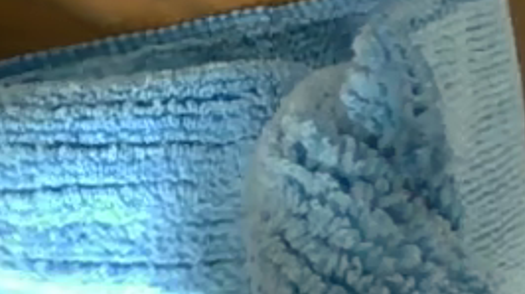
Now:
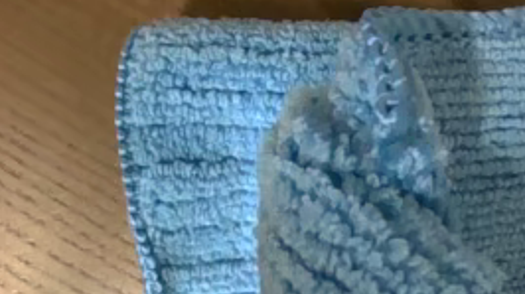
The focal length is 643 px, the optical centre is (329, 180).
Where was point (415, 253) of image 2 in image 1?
moved
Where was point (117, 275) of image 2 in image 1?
out of view
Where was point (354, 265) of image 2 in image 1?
moved
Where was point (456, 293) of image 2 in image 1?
moved
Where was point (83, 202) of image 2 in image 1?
out of view
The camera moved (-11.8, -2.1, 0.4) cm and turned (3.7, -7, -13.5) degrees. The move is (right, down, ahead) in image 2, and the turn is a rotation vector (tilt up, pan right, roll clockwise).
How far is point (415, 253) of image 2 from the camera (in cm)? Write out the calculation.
In image 1: it moved, so can't triangulate
Depth by eye: about 8.0 cm
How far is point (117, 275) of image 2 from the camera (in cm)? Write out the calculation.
In image 1: out of view, so can't triangulate
Depth by eye: about 15.7 cm
